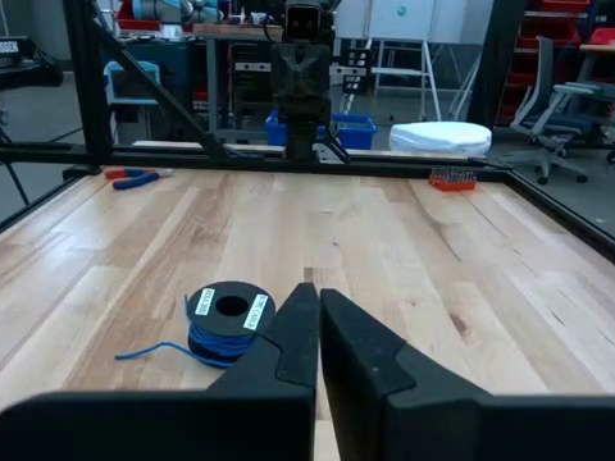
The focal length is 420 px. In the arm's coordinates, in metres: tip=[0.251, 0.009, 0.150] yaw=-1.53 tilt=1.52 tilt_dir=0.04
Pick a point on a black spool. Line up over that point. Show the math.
Black spool: pixel (228, 299)
Where the gripper would land: below the picture
Offset right in the picture ≈ -0.049 m
Offset up in the picture ≈ 0.186 m
Picture right, in the arm's axes = (cos(yaw), sin(yaw)) = (cos(-1.53), sin(-1.53)) = (0.041, -0.999)
Picture up, in the arm's axes = (-sin(yaw), cos(yaw)) = (0.999, 0.041)
Move = offset right × picture right + offset up × picture up = -0.049 × (0.041, -0.999) + 0.186 × (0.999, 0.041) = (0.184, 0.057) m
Goal = tip + move = (0.251, 0.009) + (0.184, 0.057) = (0.435, 0.066) m
Length of the move = √(0.184² + 0.057²) = 0.193 m
Lined up to begin with (within 0.02 m)? 0.193 ≥ 0.02, so no
